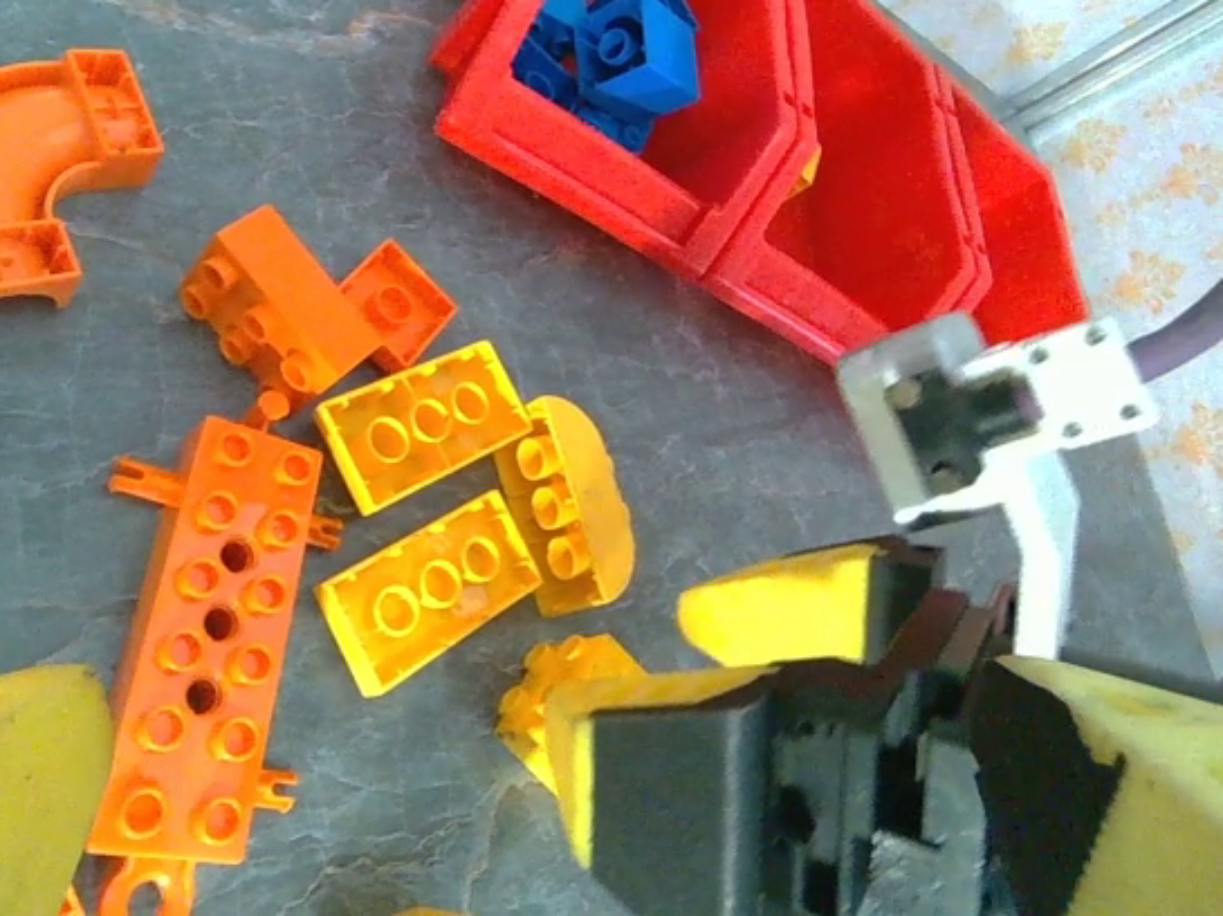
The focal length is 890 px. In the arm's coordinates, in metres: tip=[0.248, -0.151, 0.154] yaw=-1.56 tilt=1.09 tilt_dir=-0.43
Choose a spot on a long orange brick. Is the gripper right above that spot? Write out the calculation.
Long orange brick: pixel (221, 647)
Spot straight below the gripper: (160, 769)
Offset right in the image: about 0.009 m
Offset up in the image: about 0.026 m
Image right, in the arm's axes = (cos(yaw), sin(yaw)) = (cos(-1.56), sin(-1.56)) = (0.011, -1.000)
Image up, in the arm's axes = (-sin(yaw), cos(yaw)) = (1.000, 0.011)
Move = offset right * image right + offset up * image up = 0.009 * (0.011, -1.000) + 0.026 * (1.000, 0.011) = (0.026, -0.009) m
Target = tip + move = (0.248, -0.151) + (0.026, -0.009) = (0.274, -0.160) m
Distance to move = sqrt(0.026^2 + (-0.009)^2) = 0.028 m
Lined up (within 0.02 m)? 0.028 >= 0.02, so no
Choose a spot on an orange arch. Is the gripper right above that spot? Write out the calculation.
Orange arch: pixel (7, 176)
Spot straight below the gripper: (160, 769)
Offset right in the image: about -0.059 m
Offset up in the image: about 0.131 m
Image right, in the arm's axes = (cos(yaw), sin(yaw)) = (cos(-1.56), sin(-1.56)) = (0.011, -1.000)
Image up, in the arm's axes = (-sin(yaw), cos(yaw)) = (1.000, 0.011)
Move = offset right * image right + offset up * image up = -0.059 * (0.011, -1.000) + 0.131 * (1.000, 0.011) = (0.130, 0.060) m
Target = tip + move = (0.248, -0.151) + (0.130, 0.060) = (0.378, -0.091) m
Distance to move = sqrt(0.130^2 + 0.060^2) = 0.143 m
Lined up (within 0.02 m)? 0.143 >= 0.02, so no
